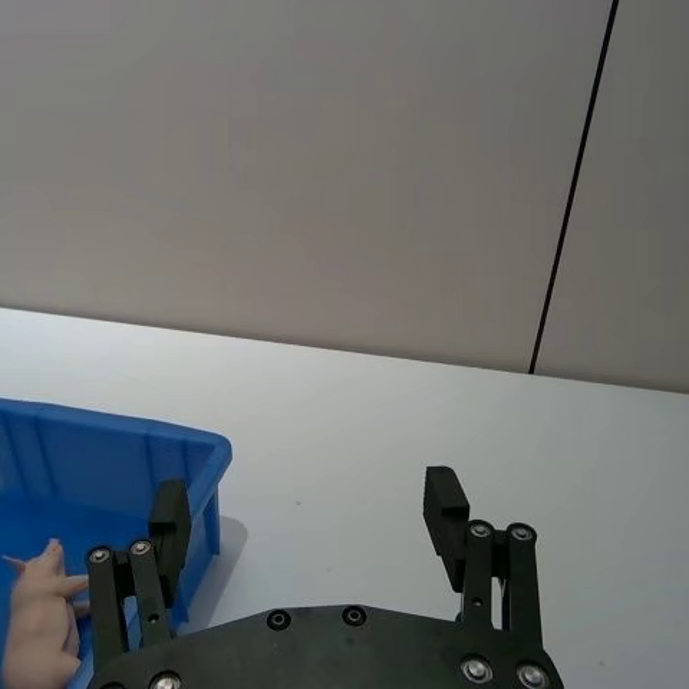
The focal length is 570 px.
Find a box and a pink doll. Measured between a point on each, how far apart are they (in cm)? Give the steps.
Box: pixel (49, 431), depth: about 34.2 cm
Pink doll: pixel (43, 626), depth: about 26.3 cm
Gap in the image plane: about 8.5 cm
Depth gap = 34.2 - 26.3 = 7.9 cm
Total distance = sqrt(gap in the image plane^2 + depth gap^2) = sqrt(8.5^2 + 7.9^2) = 11.6 cm
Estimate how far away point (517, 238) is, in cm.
47.8
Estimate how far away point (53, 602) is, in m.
0.28
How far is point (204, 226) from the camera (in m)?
0.54
